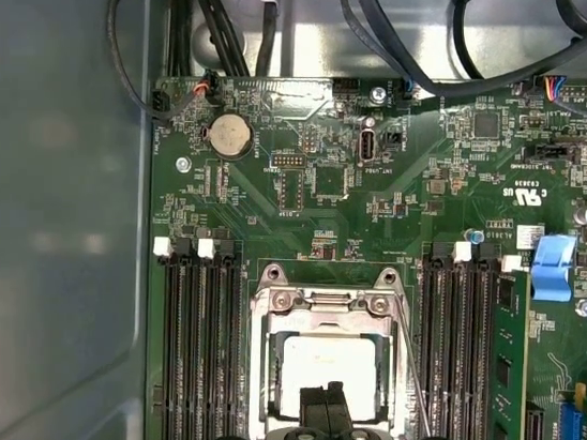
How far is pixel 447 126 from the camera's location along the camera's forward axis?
203mm

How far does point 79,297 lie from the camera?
15.7 cm

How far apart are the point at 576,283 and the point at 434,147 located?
3.67 inches

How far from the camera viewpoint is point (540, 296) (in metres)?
0.193

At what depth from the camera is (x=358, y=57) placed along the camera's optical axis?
0.724ft

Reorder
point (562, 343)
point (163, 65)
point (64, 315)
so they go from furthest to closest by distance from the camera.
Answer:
point (163, 65) > point (562, 343) > point (64, 315)

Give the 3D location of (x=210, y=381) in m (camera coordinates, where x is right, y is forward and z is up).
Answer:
(-0.041, 0.206, -0.079)

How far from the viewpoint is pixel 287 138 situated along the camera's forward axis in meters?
0.208

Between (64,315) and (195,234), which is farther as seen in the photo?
(195,234)

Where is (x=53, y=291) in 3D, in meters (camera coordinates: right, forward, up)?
(-0.080, 0.141, -0.024)

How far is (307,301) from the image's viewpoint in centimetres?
20.0

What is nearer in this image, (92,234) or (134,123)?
(92,234)

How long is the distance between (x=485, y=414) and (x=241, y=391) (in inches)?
4.60

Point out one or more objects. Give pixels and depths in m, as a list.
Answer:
- cpu cover [328, 304]: 0.199 m
- dark green circuit board [321, 184]: 0.207 m

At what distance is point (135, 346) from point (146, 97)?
0.392ft

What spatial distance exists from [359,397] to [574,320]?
108 millimetres

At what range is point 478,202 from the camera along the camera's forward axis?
0.201m

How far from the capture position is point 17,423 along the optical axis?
0.125 meters
